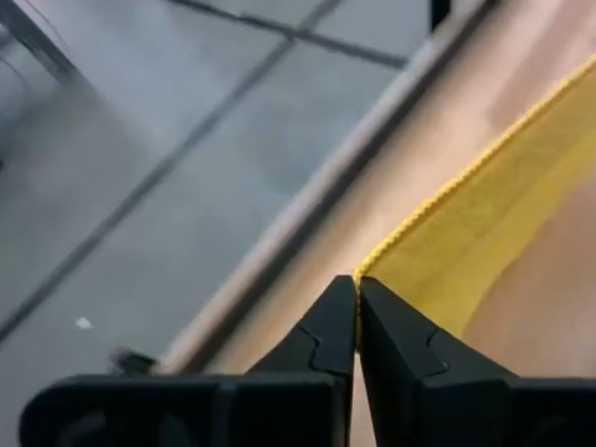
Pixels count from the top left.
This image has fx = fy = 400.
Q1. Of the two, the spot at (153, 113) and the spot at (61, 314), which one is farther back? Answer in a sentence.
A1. The spot at (153, 113) is further away.

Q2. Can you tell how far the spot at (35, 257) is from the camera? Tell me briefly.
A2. 188 cm from the camera.

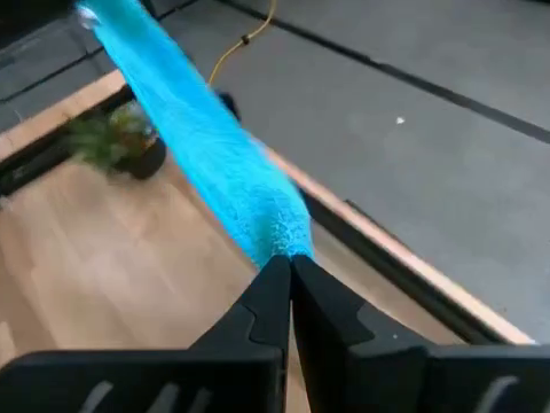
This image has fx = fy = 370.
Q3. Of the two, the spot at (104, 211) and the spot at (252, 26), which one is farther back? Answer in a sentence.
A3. The spot at (252, 26) is further away.

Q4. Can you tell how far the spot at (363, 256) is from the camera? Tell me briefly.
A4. 43 cm from the camera.

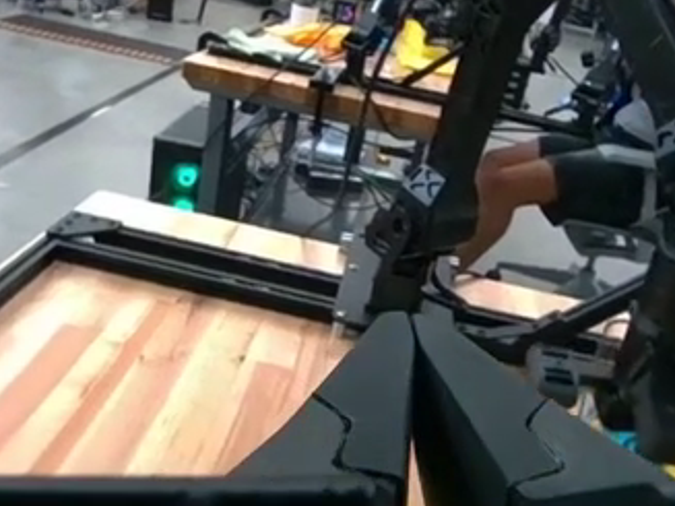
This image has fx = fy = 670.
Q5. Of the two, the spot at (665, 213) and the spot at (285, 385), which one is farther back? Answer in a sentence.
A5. The spot at (285, 385) is further away.

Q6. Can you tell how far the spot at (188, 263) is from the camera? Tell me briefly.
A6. 75 cm from the camera.

